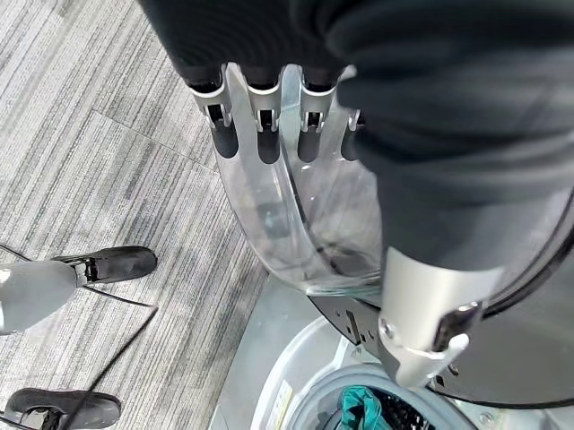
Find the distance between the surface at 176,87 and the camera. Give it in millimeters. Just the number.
548

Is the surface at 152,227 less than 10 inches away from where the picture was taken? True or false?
False.

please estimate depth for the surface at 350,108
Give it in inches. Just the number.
2.5

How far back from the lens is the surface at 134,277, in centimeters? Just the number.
52.9

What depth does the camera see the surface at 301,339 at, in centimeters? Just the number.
42.9

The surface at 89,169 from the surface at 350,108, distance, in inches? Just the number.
23.4

